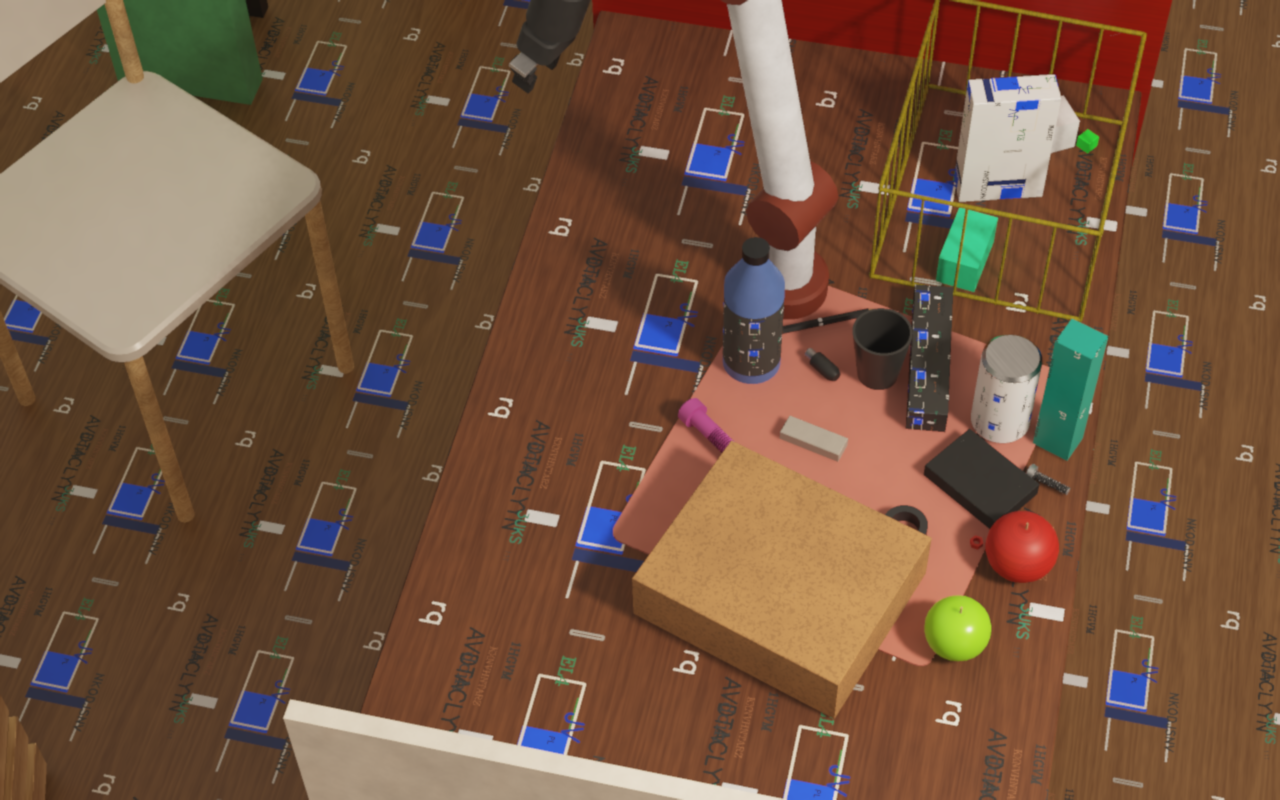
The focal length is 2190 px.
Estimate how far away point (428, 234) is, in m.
3.90
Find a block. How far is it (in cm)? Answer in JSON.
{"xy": [813, 438], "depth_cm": 245.1}
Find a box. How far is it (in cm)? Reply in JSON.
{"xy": [930, 358], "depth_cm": 248.9}
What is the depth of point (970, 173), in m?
2.63
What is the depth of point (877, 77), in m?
2.80
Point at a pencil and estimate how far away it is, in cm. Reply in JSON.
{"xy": [823, 321], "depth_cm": 255.6}
